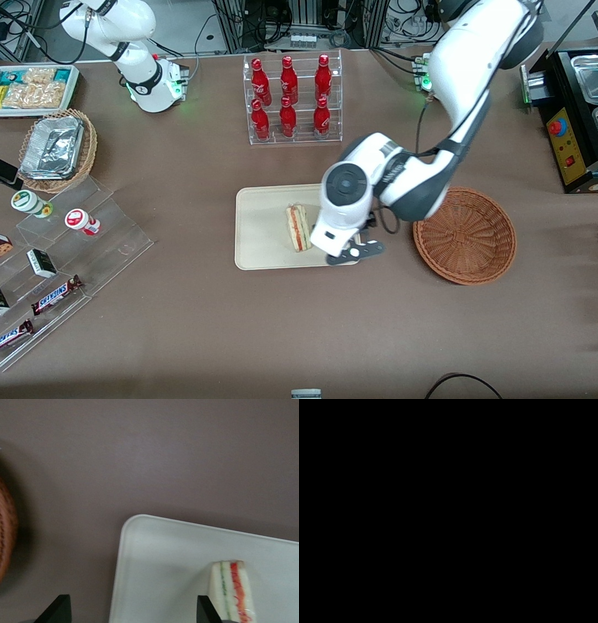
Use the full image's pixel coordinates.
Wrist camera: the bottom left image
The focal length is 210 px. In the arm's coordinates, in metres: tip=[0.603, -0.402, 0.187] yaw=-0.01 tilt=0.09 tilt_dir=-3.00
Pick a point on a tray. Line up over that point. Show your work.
Tray: at (161, 576)
Where the gripper would land: (152, 541)
Error right in the picture ≈ 0.014 m
Error up in the picture ≈ -0.059 m
Picture right, in the arm's axes = (cos(yaw), sin(yaw)) = (cos(-0.01), sin(-0.01)) = (1.000, -0.010)
Picture up, in the arm's axes = (-sin(yaw), cos(yaw)) = (0.010, 1.000)
Move = error right · picture right + error up · picture up = 0.014 · (1.000, -0.010) + (-0.059) · (0.010, 1.000) = (0.013, -0.059) m
Goal = tip + move = (0.603, -0.402) + (0.013, -0.059) = (0.616, -0.461) m
Length of the move = √(0.013² + (-0.059)²) = 0.060 m
Lined up to begin with (within 0.02 m)? 0.060 ≥ 0.02, so no
